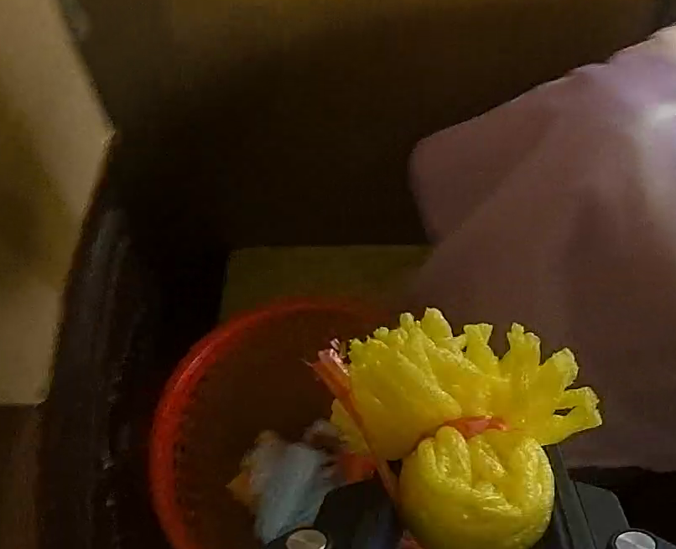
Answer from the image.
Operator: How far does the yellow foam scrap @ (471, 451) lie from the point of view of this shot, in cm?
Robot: 7.8 centimeters
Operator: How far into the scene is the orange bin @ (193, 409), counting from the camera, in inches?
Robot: 13.7 inches
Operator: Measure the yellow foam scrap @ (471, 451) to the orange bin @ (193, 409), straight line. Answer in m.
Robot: 0.306 meters
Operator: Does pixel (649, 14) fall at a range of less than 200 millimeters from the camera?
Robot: no
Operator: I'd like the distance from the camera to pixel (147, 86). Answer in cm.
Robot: 38.2 centimeters
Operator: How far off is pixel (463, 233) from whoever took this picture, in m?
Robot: 0.281 meters
